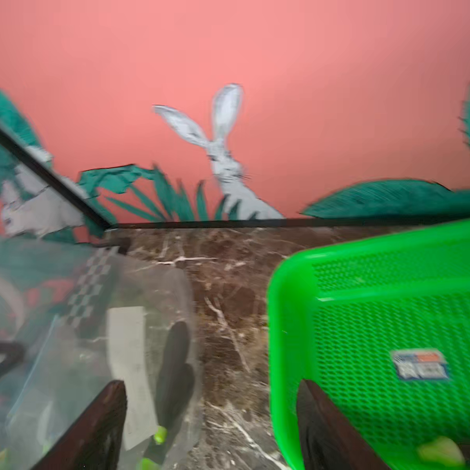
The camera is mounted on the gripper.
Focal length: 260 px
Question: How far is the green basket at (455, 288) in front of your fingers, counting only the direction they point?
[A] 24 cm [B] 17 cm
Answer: [A] 24 cm

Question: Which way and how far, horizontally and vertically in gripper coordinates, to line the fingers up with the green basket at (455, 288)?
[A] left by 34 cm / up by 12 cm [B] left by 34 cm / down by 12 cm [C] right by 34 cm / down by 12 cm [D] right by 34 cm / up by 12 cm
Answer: [C] right by 34 cm / down by 12 cm

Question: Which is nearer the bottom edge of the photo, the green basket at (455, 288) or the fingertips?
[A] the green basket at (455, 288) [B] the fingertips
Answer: [B] the fingertips

